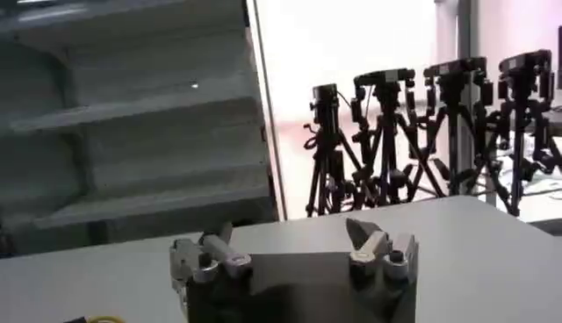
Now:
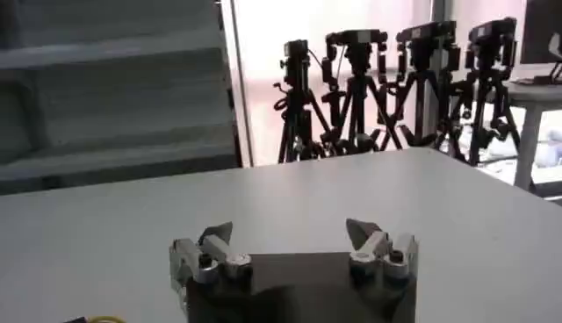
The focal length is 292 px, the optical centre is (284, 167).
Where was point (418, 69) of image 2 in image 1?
[449, 104]
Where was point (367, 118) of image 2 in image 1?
[398, 154]
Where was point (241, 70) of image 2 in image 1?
[272, 114]
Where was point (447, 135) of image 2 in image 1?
[484, 169]
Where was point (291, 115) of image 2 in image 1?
[323, 156]
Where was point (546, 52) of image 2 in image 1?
out of view
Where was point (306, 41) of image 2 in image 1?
[334, 84]
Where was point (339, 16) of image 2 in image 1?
[364, 55]
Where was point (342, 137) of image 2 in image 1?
[374, 174]
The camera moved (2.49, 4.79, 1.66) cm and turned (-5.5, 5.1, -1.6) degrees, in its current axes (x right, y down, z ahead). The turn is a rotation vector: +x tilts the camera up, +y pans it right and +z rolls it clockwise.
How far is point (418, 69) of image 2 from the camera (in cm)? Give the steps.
Match in image 1: (449, 104)
Lens distortion: small
Corrected for the turn = (449, 104) rotated by (5.5, -5.1, 1.6) degrees = (422, 82)
Disparity in y = 82 - 69 = 13 px
Pixels from centre = 82 - 167 = -85 px
Depth = (focal length * move down - pixels from centre * move ahead) / disparity = (292 * 4.79 - (-85) * 1.66) / 13 = (1398.68 - (-141.1)) / 13 = 1539.78 / 13 = 118.4 cm
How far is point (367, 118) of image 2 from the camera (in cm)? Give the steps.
Match in image 1: (398, 154)
Lens distortion: small
Corrected for the turn = (398, 154) rotated by (5.5, -5.1, 1.6) degrees = (370, 129)
Disparity in y = 129 - 118 = 11 px
Pixels from centre = 129 - 167 = -38 px
Depth = (focal length * move down - pixels from centre * move ahead) / disparity = (292 * 4.79 - (-38) * 1.66) / 11 = (1398.68 - (-63.08)) / 11 = 1461.76 / 11 = 132.9 cm
